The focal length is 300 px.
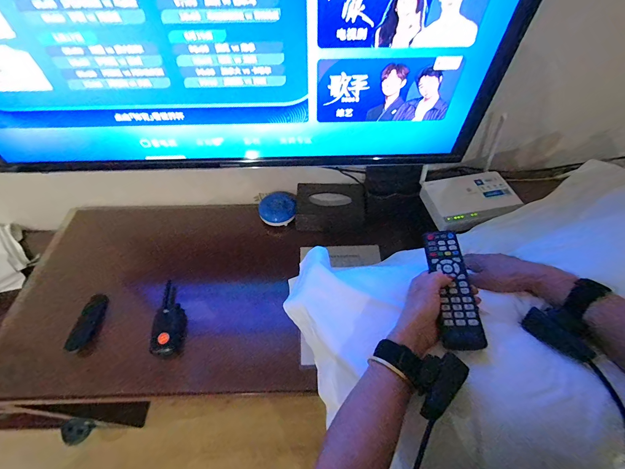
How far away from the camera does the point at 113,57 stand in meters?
0.455

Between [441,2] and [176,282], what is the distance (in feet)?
2.847

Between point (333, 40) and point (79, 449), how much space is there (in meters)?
1.502

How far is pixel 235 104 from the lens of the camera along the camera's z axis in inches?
20.55

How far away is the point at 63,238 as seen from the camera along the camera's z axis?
0.805 meters

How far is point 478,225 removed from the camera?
26.26 inches

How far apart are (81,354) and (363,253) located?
69.1 cm

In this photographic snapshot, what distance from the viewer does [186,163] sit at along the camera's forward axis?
2.034 feet

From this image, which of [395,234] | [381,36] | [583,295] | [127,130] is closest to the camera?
[583,295]

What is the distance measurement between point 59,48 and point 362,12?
17.53 inches

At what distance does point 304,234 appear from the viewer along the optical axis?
83.8cm

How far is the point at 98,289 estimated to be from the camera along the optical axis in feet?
2.658

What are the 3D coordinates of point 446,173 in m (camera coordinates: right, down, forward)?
(0.361, -0.163, 0.811)

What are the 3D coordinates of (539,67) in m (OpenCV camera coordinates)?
(0.457, -0.337, 0.605)

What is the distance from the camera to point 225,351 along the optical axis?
0.884 m

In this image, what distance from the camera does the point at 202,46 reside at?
1.460 ft

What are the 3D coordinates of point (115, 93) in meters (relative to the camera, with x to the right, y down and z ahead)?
(-0.327, -0.234, 0.498)

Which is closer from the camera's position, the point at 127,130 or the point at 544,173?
the point at 127,130

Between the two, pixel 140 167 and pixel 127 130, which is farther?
pixel 140 167

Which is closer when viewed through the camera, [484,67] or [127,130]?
[484,67]

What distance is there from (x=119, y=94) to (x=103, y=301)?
0.468 m

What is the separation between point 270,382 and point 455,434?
68.5 cm

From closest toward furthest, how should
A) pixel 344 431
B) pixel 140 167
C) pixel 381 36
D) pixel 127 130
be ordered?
pixel 344 431 < pixel 381 36 < pixel 127 130 < pixel 140 167
